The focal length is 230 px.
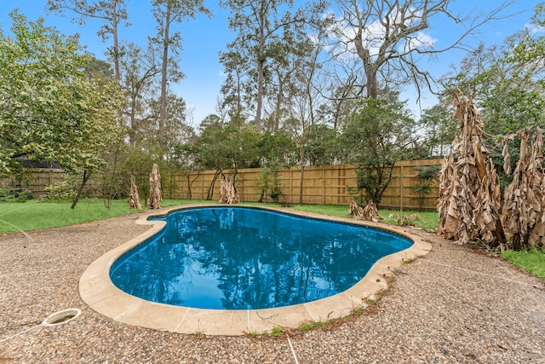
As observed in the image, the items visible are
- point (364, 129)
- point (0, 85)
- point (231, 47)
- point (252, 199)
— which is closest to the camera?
point (0, 85)

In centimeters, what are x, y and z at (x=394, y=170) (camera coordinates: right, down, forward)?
(516, -47, 959)

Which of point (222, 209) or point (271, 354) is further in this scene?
point (222, 209)

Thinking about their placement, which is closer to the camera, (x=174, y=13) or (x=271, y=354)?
(x=271, y=354)

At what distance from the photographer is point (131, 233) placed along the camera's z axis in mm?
5527

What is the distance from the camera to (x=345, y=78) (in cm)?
1355

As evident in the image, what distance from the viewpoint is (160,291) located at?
10.4ft

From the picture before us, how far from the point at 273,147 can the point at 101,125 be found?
848 cm

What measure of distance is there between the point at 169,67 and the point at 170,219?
12.7 meters

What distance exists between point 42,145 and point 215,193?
10364 millimetres

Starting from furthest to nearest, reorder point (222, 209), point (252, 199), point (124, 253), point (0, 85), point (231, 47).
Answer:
point (231, 47), point (252, 199), point (222, 209), point (0, 85), point (124, 253)

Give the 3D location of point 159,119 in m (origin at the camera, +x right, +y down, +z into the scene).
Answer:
(-7.98, -4.40, 16.08)

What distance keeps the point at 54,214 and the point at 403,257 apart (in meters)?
9.91

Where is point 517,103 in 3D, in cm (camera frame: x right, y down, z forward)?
(731, -234, 679)

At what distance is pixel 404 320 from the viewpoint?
2102 mm

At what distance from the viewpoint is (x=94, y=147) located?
669 centimetres

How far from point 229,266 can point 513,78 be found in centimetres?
870

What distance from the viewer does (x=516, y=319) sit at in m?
2.14

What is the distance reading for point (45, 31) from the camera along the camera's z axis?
5945 millimetres

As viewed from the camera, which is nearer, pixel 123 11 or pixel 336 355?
pixel 336 355

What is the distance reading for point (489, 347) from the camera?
69.2 inches

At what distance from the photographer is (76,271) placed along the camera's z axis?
10.3 ft

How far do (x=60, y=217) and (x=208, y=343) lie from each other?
800 cm
